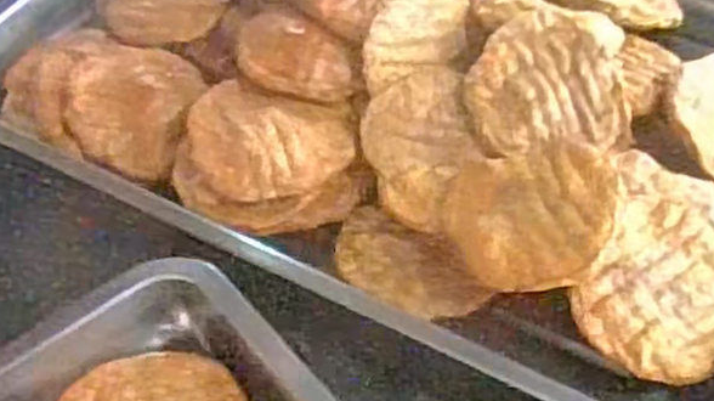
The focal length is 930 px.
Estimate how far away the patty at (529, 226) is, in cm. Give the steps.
Endpoints: (440, 217), (615, 217)
True size ≈ 10.1 cm
Size in pixels = 615 − 440 = 175 px
Depth = focal length × true size / size in pixels = 930 × 10.1 / 175 = 53.7 cm
